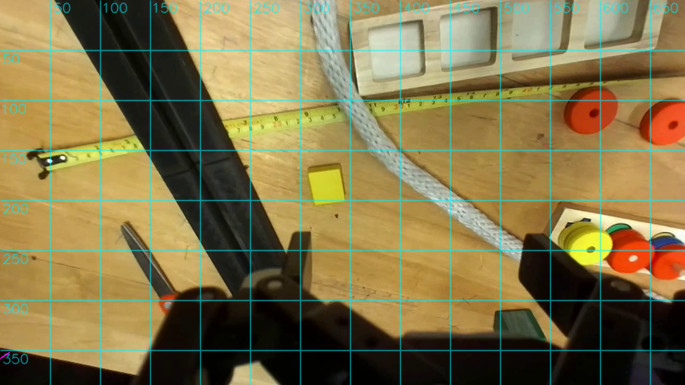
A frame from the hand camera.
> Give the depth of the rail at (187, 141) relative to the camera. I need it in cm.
approx. 31.5 cm
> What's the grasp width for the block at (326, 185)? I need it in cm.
approx. 3.0 cm
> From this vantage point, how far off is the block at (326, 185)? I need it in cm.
approx. 33.5 cm
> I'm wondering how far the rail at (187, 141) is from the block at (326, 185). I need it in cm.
approx. 11.8 cm
